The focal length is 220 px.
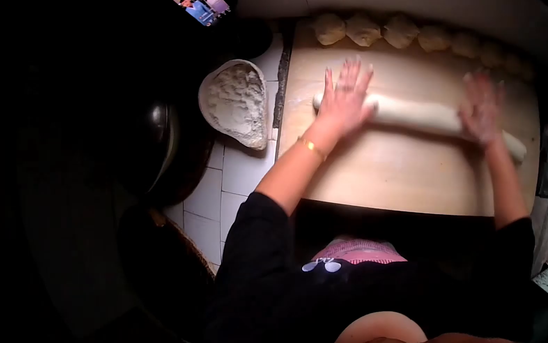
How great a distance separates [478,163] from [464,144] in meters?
0.068

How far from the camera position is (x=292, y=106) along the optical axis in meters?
0.499

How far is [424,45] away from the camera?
0.353m

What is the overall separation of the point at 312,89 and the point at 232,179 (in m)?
0.308

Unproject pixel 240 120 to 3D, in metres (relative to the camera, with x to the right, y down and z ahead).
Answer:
(-0.082, -0.118, 0.494)

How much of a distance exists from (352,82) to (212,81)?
322 millimetres

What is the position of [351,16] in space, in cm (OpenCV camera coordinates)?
(17.5, -37.9, 39.8)

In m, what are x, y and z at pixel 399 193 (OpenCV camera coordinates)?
(0.282, 0.054, 0.428)

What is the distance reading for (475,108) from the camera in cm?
26.8

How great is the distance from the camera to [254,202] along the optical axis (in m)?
0.362

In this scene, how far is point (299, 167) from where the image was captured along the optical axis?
1.165 ft

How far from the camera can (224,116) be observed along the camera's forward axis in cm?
49.1

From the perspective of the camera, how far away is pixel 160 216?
2.066 ft

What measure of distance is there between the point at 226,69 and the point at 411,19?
0.465 m

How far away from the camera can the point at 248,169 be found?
55.2cm

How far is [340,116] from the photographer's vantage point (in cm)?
37.4
